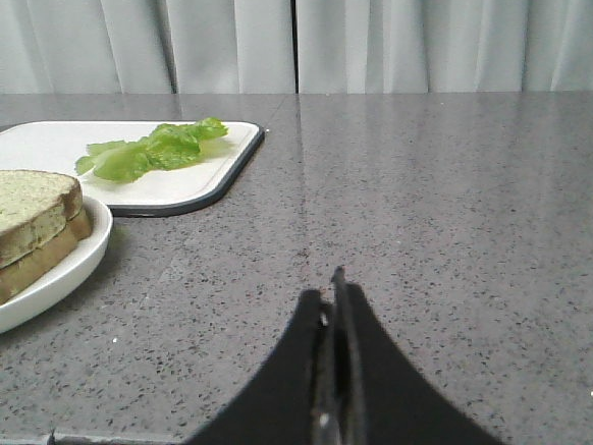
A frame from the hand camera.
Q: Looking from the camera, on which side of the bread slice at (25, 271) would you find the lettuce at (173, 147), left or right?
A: Right.
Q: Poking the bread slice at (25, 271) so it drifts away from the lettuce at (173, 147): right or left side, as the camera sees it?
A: Right.
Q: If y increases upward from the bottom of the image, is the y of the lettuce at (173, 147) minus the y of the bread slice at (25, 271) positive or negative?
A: Positive.
